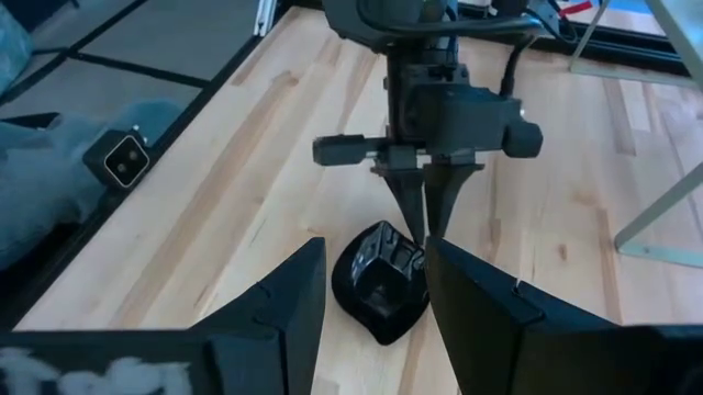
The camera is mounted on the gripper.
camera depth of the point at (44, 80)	185.9cm.
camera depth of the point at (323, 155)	25.5cm.
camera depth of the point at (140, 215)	36.4cm.
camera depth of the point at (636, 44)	54.1cm.
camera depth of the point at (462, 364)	8.1cm.
